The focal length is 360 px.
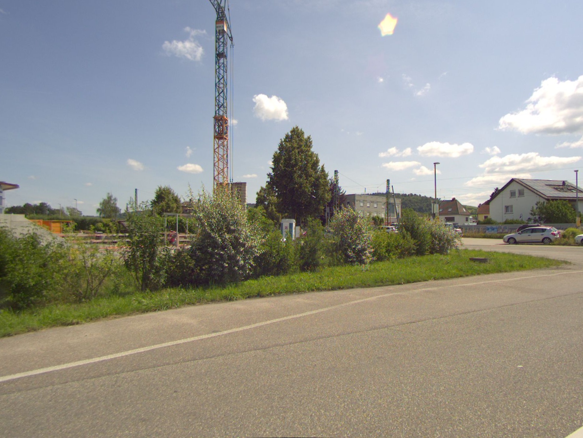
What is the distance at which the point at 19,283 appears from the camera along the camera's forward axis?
7.10 metres

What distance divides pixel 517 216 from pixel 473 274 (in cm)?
6279

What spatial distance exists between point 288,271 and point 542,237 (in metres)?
29.1

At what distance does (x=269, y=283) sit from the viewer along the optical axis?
10.1 meters

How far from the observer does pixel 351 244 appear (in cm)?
1547

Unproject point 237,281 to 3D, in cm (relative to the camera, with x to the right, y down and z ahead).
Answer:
(-159, 175, 1051)

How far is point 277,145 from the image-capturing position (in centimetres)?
3742

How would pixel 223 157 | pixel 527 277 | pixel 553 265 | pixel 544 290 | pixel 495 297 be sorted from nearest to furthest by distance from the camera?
1. pixel 495 297
2. pixel 544 290
3. pixel 527 277
4. pixel 553 265
5. pixel 223 157

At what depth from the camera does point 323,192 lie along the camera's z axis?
3690 cm

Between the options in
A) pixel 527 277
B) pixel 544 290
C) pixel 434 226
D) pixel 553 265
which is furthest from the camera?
pixel 434 226

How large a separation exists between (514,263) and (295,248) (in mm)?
9695

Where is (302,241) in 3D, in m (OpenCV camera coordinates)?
(0.43, 0.81, 13.47)

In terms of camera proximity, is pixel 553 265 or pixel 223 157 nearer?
pixel 553 265

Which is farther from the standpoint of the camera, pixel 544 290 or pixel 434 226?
pixel 434 226

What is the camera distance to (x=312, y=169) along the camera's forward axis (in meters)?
38.5

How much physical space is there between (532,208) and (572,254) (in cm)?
4432

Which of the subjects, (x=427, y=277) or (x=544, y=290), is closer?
(x=544, y=290)

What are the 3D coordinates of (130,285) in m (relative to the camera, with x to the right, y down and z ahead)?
(-4.85, 1.93, 10.82)

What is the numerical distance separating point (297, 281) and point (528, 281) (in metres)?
6.88

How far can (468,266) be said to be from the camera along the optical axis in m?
13.7

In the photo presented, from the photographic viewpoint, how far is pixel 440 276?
1233cm

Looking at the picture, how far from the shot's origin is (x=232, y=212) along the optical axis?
1040 centimetres

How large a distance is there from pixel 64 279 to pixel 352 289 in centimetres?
688
